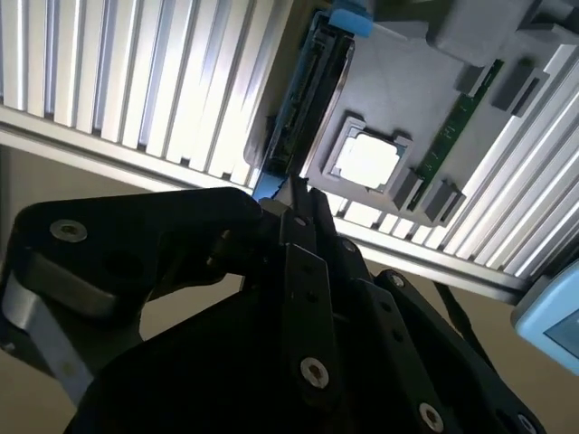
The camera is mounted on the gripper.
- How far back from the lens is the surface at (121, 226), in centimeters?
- approx. 7.8 centimeters
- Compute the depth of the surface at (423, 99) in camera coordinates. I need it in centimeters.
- approx. 29.8 centimeters
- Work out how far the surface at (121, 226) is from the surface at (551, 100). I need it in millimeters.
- approx. 364 millimeters
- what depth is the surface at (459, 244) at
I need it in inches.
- approx. 14.9 inches
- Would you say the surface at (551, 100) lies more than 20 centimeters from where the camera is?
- yep
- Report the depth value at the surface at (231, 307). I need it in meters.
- approx. 0.079 meters
